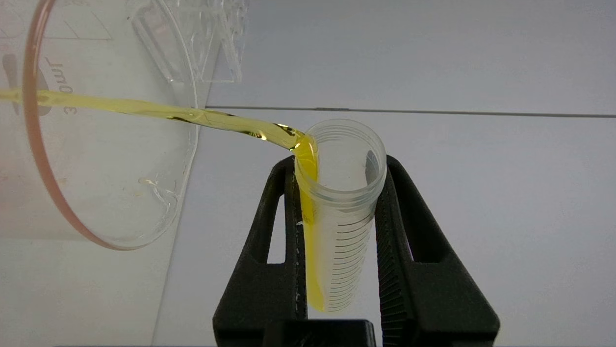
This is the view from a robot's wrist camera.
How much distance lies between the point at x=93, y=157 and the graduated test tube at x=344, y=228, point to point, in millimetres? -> 188 mm
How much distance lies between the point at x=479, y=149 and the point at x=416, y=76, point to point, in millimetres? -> 132 mm
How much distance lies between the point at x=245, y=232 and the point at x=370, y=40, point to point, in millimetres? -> 335 mm
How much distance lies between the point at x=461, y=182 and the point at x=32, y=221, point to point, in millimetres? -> 391 mm
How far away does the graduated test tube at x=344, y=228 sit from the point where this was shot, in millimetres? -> 149 mm
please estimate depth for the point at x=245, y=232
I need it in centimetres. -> 35.8 cm
